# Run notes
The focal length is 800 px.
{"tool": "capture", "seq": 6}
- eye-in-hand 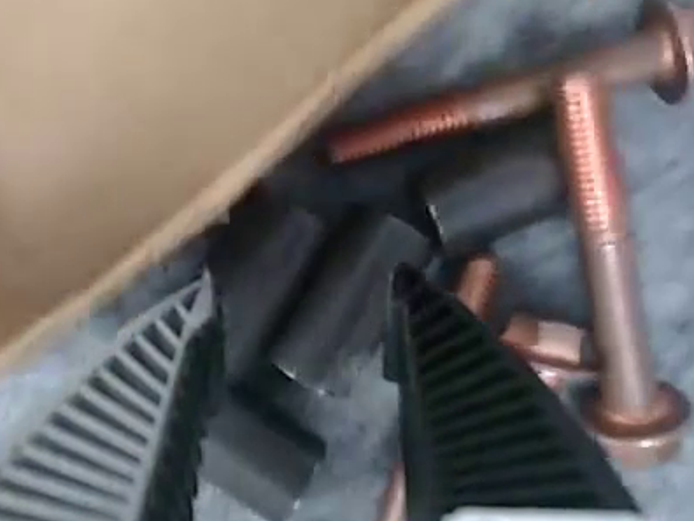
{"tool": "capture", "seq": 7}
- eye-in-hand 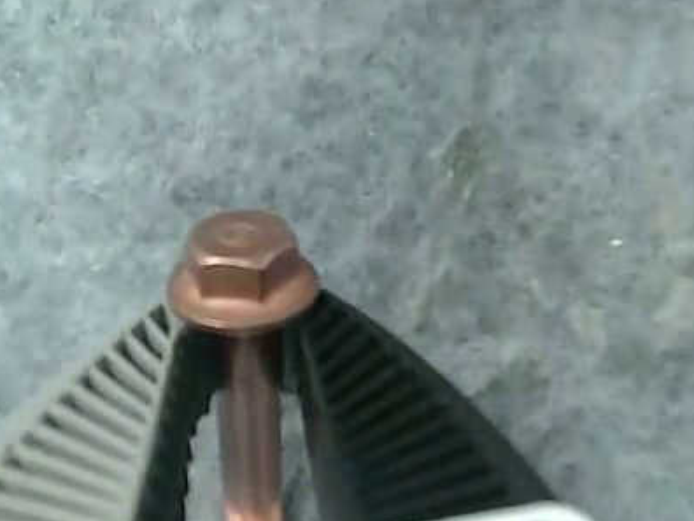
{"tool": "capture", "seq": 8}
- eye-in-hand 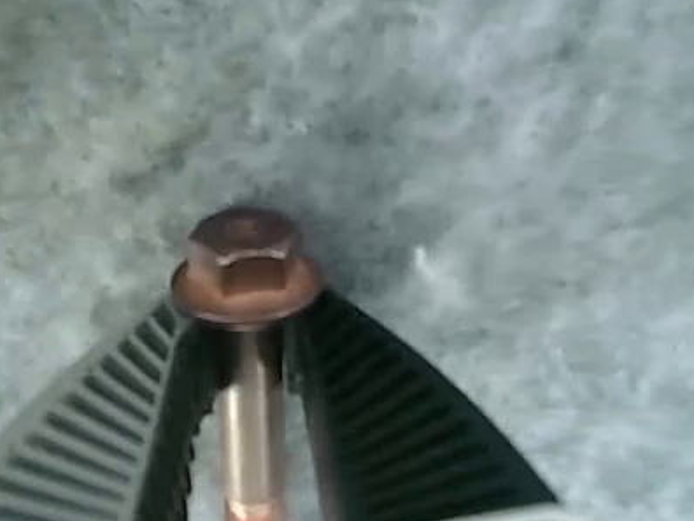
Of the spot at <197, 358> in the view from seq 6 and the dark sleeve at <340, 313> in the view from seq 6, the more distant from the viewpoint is the dark sleeve at <340, 313> in the view from seq 6.
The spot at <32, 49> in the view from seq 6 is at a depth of 13.3 centimeters.
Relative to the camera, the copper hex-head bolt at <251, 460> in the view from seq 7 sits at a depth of 12.0 centimeters.
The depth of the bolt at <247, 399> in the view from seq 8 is 11.9 centimeters.
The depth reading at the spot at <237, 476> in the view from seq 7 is 12.2 centimeters.
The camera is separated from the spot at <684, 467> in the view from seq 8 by 14.8 centimeters.
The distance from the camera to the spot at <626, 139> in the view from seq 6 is 14.0 centimeters.
